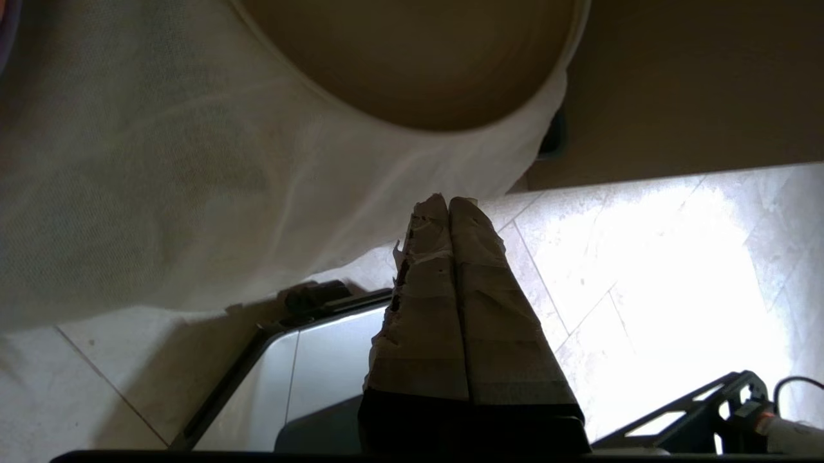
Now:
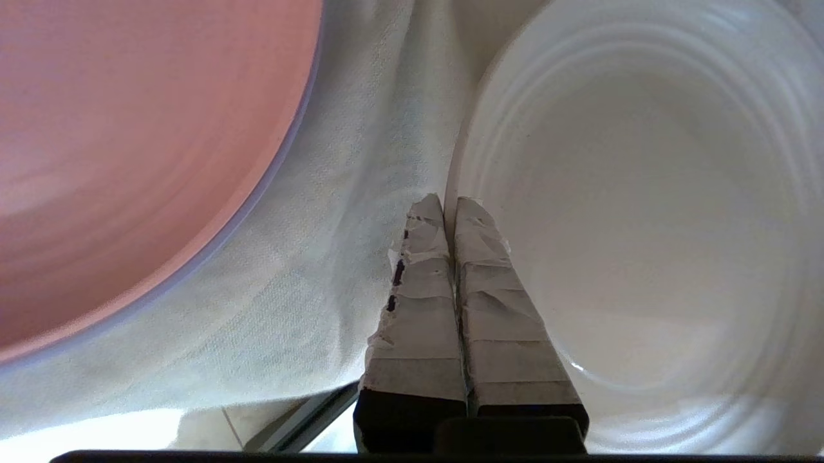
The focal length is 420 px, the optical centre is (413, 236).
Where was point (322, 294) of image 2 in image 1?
[110, 191]
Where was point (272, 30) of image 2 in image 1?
out of view
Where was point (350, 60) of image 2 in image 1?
out of view
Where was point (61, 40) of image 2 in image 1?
out of view
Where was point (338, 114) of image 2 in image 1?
[75, 20]
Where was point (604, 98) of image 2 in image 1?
out of view
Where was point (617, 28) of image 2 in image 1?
out of view
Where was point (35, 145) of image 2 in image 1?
out of view
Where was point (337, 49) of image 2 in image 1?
out of view
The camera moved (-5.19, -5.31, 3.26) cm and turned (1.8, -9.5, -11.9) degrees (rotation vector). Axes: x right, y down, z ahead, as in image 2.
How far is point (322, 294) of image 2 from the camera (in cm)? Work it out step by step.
In image 1: (110, 191)
Lens distortion: small
Corrected for the turn = (110, 191) rotated by (-1.8, 9.5, 11.9) degrees = (218, 159)
Shift in y = 159 − 294 = -135 px
Pixels from centre = 159 − 236 = -77 px
Depth = (focal length × move down − pixels from centre × move ahead) / shift = (420 × (-5.31) − (-77) × 3.26) / (-135) = (-2230.2 − (-251.02)) / (-135) = -1979.18 / (-135) = 14.7 cm
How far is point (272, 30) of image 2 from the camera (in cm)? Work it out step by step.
In image 1: out of view, so can't triangulate
Depth ≈ 11.4 cm
